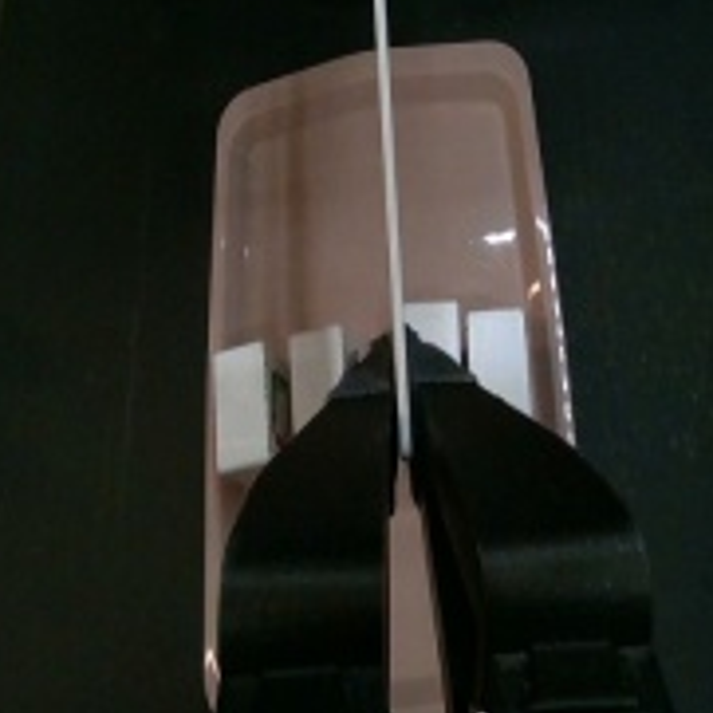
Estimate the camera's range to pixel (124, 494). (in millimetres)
Depth: 289 millimetres.
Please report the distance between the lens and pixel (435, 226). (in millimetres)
It's 291 millimetres away.
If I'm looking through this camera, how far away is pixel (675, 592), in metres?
Close to 0.236 metres.
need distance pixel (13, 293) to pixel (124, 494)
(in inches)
Around 4.2 inches.
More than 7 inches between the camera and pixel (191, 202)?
yep
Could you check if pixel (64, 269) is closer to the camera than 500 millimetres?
yep
